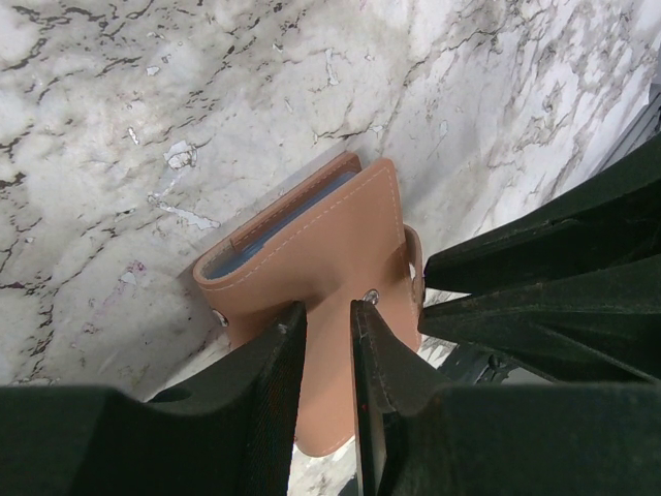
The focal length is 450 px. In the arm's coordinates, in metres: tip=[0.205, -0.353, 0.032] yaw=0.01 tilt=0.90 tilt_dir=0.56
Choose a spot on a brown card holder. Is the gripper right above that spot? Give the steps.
Brown card holder: pixel (343, 252)
Going straight down, the gripper lands at: (315, 303)
Error right in the image ≈ 0.013 m
Error up in the image ≈ 0.015 m
Image right, in the arm's axes = (cos(yaw), sin(yaw)) = (cos(0.01), sin(0.01)) = (1.000, 0.010)
Image up, in the arm's axes = (-sin(yaw), cos(yaw)) = (-0.010, 1.000)
Move = error right · image right + error up · image up = 0.013 · (1.000, 0.010) + 0.015 · (-0.010, 1.000) = (0.013, 0.015) m
Target = tip + move = (0.205, -0.353) + (0.013, 0.015) = (0.218, -0.338) m
Distance to move = √(0.013² + 0.015²) = 0.01985 m
Lined up (within 0.02 m)? 0.01985 < 0.02, so yes
